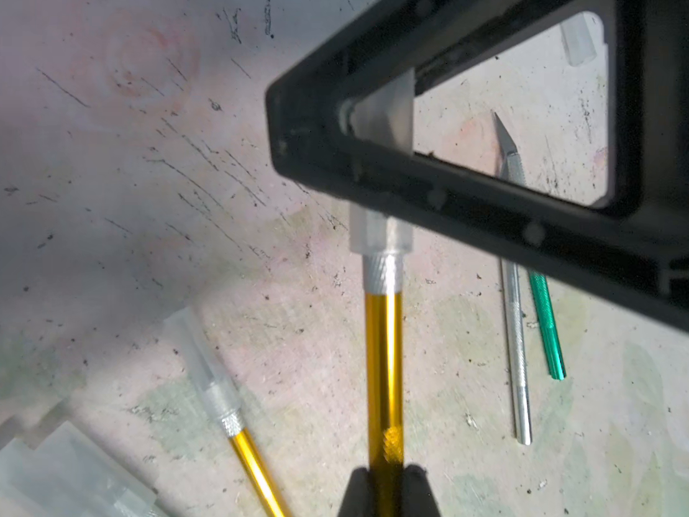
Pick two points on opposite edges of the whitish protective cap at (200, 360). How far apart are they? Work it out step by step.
Actual size ≈ 4.8 cm
Edges: (176, 312), (237, 432)
Apparent size = √((237 − 176)² + (432 − 312)²) = 135 px
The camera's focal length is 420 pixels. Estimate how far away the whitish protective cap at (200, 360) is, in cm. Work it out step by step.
Depth = focal length × actual size ÷ apparent size = 420 × 4.8 ÷ 135 = 14.9 cm
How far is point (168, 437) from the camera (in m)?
0.151
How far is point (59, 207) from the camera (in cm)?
14.1
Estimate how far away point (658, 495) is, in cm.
25.3
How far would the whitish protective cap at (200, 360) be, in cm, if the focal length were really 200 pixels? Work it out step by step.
Depth = focal length × actual size ÷ apparent size = 200 × 4.8 ÷ 135 = 7.1 cm
